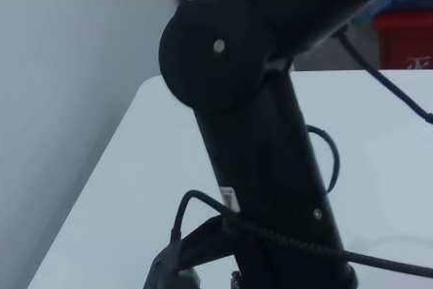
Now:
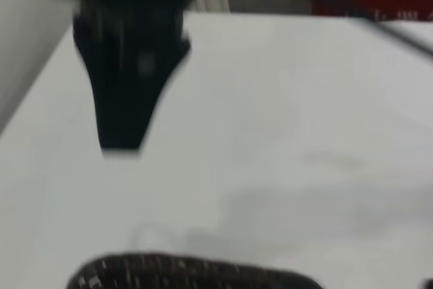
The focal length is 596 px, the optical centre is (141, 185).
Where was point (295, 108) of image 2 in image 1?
[379, 164]
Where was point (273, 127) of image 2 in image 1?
[357, 185]
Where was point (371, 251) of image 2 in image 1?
out of view
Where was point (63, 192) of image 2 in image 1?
[141, 262]
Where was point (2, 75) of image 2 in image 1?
[75, 147]
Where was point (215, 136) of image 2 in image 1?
hidden
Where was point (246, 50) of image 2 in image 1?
[320, 106]
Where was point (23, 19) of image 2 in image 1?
[94, 91]
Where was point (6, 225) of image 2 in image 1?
out of view
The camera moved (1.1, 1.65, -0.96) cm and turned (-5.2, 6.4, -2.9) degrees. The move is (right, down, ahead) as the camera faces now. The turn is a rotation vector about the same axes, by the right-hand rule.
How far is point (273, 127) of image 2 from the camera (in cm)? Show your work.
Same point in image 1: (357, 185)
Lens distortion: small
Without the rotation = (357, 185) rotated by (5.2, -6.4, 2.9) degrees = (286, 141)
Parallax in y = 141 - 127 = 14 px
Pixels from centre = 141 - 185 = -44 px
Depth = (focal length × move down - pixels from centre × move ahead) / parallax = (596 × 1.65 - (-44) × (-0.96)) / 14 = (983.4 - 42.24) / 14 = 941.16 / 14 = 67.2 cm
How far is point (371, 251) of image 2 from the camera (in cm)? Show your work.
Same point in image 1: out of view, so can't triangulate
Estimated depth ≈ 57.0 cm
